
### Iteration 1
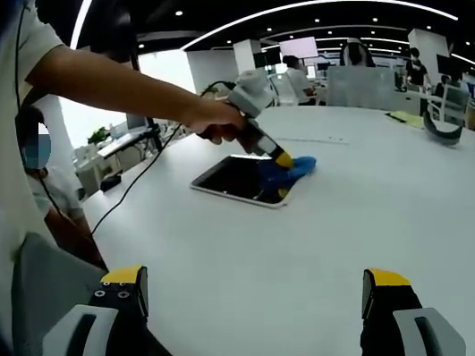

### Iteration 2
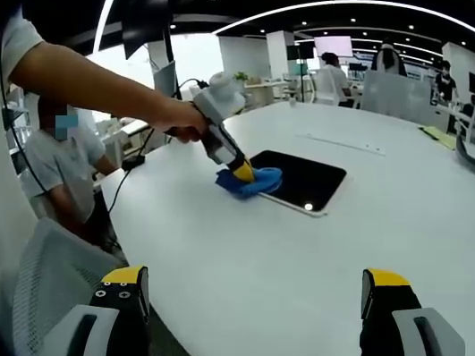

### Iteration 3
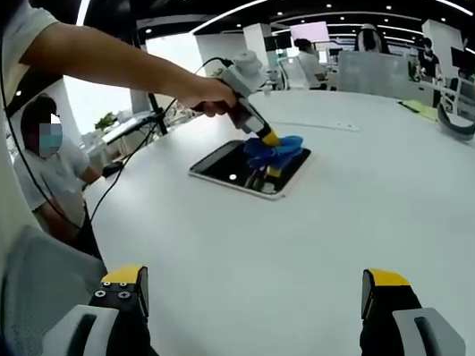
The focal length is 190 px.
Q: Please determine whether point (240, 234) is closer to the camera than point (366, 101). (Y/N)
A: Y
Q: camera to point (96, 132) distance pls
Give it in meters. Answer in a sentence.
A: The camera is 1.852 meters from point (96, 132).
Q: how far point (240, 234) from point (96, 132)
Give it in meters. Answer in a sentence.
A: That's roughly 2.509 meters.
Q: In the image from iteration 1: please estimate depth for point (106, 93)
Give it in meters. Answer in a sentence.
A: Its depth is about 0.215 meters.
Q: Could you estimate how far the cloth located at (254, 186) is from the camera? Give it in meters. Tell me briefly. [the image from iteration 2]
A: 0.336 meters, roughly.
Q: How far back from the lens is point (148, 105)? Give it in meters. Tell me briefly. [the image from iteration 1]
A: Somewhere near 0.259 meters.
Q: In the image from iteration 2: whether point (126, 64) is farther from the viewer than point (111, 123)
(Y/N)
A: Y
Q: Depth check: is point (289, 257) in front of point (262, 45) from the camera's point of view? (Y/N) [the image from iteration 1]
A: Y
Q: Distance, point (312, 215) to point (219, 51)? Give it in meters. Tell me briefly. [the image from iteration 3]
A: Roughly 6.050 meters.
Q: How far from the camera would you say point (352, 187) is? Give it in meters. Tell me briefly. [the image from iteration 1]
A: About 0.286 meters.
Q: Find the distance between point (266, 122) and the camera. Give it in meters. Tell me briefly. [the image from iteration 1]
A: Maybe 0.808 meters.
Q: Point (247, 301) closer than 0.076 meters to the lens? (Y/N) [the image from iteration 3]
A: N
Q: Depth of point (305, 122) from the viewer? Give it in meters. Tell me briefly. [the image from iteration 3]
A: 0.517 meters, roughly.
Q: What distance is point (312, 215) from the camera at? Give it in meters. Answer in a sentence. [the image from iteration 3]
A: I'd estimate 0.228 meters.
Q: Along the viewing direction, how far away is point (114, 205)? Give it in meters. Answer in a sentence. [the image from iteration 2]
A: That's 0.411 meters.
